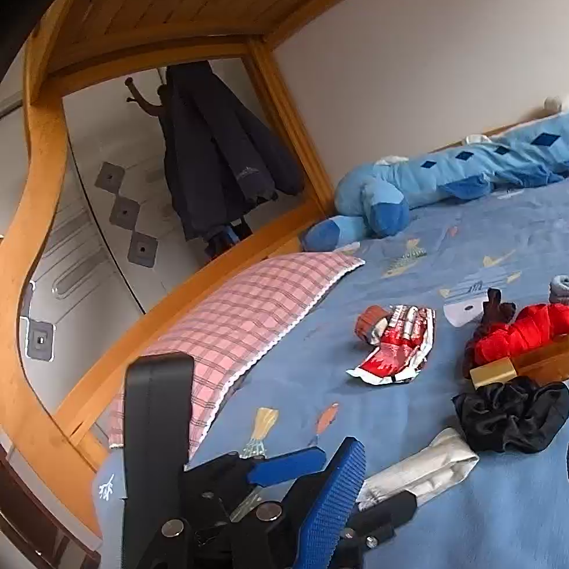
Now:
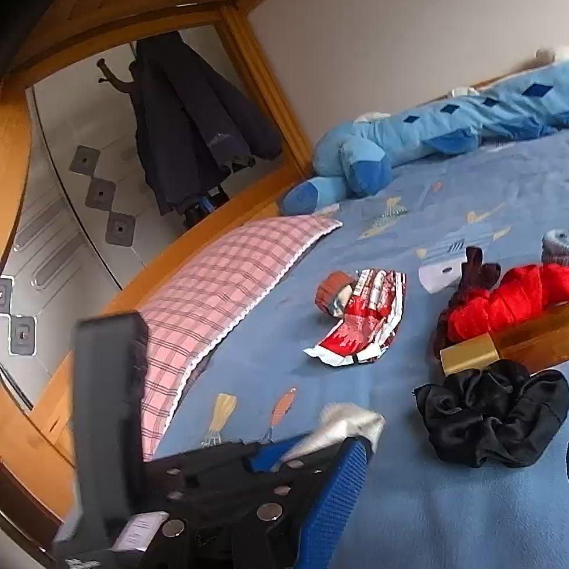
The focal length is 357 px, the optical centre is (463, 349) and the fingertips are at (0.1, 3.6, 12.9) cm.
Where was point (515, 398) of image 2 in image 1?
[530, 402]
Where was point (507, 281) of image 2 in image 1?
[522, 317]
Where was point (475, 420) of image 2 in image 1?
[500, 417]
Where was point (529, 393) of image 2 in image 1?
[540, 398]
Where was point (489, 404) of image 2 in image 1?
[511, 407]
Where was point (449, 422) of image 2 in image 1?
[481, 419]
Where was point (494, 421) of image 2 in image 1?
[515, 418]
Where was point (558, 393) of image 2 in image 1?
[562, 398]
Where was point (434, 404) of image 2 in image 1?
[470, 406]
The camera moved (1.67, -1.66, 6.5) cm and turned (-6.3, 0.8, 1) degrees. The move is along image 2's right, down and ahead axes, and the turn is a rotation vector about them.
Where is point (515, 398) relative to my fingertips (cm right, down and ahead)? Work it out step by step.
In image 1: (530, 402)
Lens distortion: small
With the camera's turn undone = (530, 402) rotated by (6.3, -0.8, -1) degrees = (525, 361)
Parallax in y = 361 - 398 = -37 px
Pixels from centre = 361 - 349 = 12 px
Depth = (focal length × move down - pixels from centre × move ahead) / parallax = (357 × (-1.66) - 12 × 6.5) / (-37) = (-592.62 - 78) / (-37) = -670.62 / (-37) = 18.1 cm
Right of the camera = (x - centre x) × depth / focal length = (515 - 463) × 18.1 / 357 = 2.6 cm
Down from the camera = (y - centre y) × depth / focal length = (398 - 349) × 18.1 / 357 = 2.5 cm
Offset = (right, down, depth) - fingertips = (2.6, 2.5, 18.1) - (0.1, 3.6, 12.9) = (2.5, -1.1, 5.2) cm
Between the fingers? no
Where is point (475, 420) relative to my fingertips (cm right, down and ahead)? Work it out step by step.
In image 1: (500, 417)
Lens distortion: small
With the camera's turn undone = (500, 417) rotated by (6.3, -0.8, -1) degrees = (495, 376)
Parallax in y = 376 - 420 = -44 px
Pixels from centre = 376 - 349 = 27 px
Depth = (focal length × move down - pixels from centre × move ahead) / parallax = (357 × (-1.66) - 27 × 6.5) / (-44) = (-592.62 - 175.5) / (-44) = -768.12 / (-44) = 17.5 cm
Right of the camera = (x - centre x) × depth / focal length = (475 - 463) × 17.5 / 357 = 0.6 cm
Down from the camera = (y - centre y) × depth / focal length = (420 - 349) × 17.5 / 357 = 3.5 cm
Offset = (right, down, depth) - fingertips = (0.6, 3.5, 17.5) - (0.1, 3.6, 12.9) = (0.5, -0.1, 4.6) cm
Between the fingers? no
